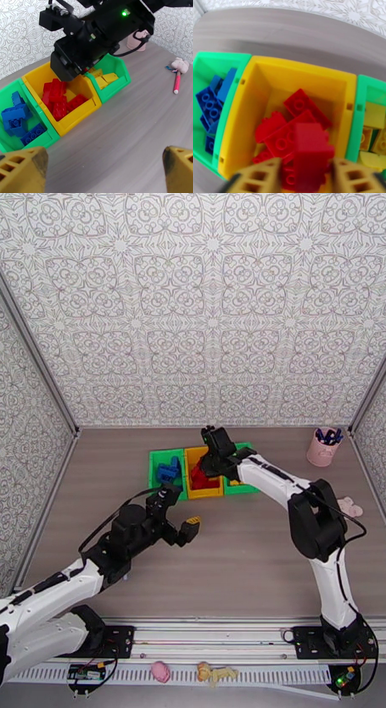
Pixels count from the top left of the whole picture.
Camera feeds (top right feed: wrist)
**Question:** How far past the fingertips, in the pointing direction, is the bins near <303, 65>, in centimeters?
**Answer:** The bins near <303, 65>: 7.8 centimeters.

